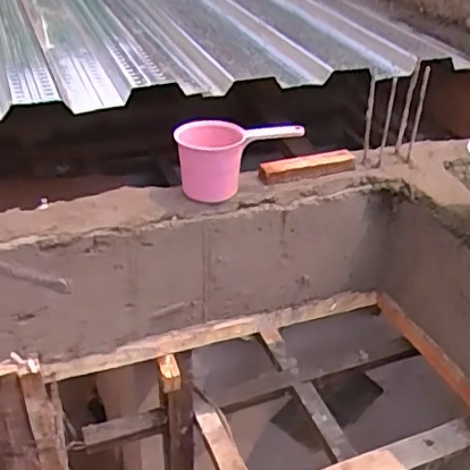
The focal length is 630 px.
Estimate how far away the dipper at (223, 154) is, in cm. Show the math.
Edge pixels: (172, 134), (304, 134)
Physical span ≈ 28.5 cm
Span in pixels = 304 - 172 = 132 px
Depth = focal length * physical span / span in pixels = 630 * 28.5 / 132 = 136.0 cm
